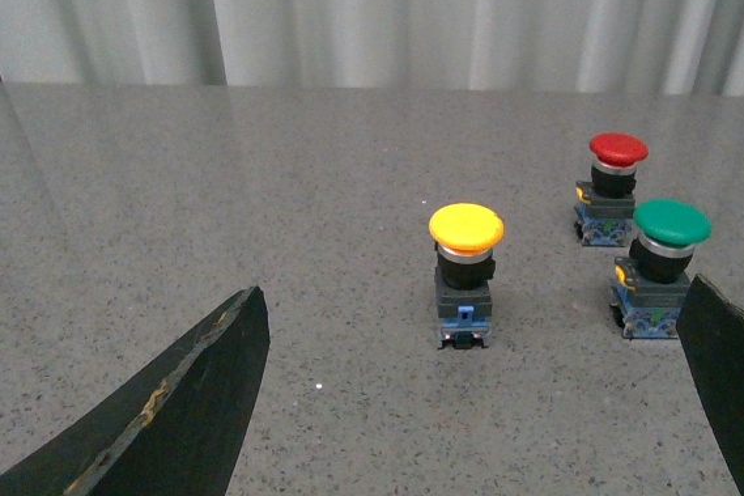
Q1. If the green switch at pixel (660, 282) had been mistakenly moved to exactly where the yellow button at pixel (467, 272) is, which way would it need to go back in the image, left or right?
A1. right

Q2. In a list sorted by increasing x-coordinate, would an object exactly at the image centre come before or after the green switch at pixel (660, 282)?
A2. before

